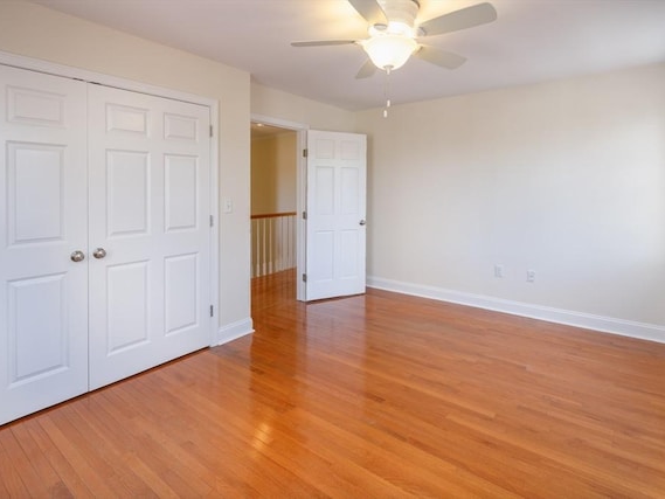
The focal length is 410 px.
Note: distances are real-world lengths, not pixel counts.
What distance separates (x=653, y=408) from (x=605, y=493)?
1078 millimetres

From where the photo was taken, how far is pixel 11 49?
7.39 feet

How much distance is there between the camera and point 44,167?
2406 millimetres

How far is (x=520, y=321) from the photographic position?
13.9ft

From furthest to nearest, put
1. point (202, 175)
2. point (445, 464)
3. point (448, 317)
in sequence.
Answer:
point (448, 317)
point (202, 175)
point (445, 464)

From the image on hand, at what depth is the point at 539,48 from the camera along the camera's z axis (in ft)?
10.3

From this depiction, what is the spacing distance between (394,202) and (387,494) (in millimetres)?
4057

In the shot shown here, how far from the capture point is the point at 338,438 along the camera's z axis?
2.20 meters

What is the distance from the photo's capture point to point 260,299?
5076mm

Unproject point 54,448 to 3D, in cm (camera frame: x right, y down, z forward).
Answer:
(-143, 102, 210)

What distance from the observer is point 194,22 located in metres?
2.66

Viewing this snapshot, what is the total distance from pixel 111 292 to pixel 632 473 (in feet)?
10.3

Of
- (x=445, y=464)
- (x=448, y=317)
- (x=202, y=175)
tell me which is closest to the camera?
(x=445, y=464)

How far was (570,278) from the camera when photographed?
13.5ft

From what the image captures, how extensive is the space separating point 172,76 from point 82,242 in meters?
1.40

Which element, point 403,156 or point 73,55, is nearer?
point 73,55

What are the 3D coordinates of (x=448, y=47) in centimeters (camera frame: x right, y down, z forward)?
(88, -153, 312)

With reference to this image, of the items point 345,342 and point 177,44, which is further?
point 345,342

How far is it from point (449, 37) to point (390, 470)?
110 inches

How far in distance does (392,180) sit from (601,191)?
7.74 feet

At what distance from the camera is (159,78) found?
9.86 ft

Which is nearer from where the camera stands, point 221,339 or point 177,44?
point 177,44

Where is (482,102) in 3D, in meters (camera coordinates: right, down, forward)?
(1.65, -1.62, 4.54)
